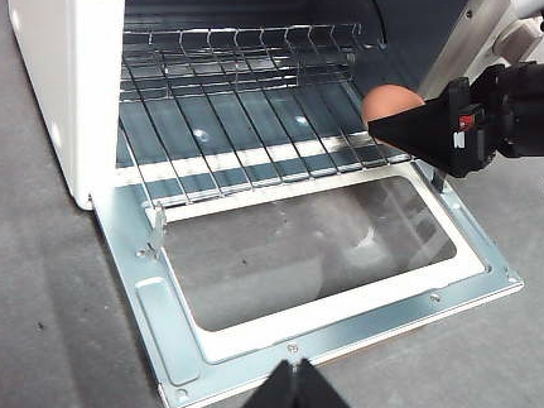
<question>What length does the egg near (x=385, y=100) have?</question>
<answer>1.6 inches.</answer>
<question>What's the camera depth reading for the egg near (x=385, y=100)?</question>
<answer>17.2 inches or so.</answer>
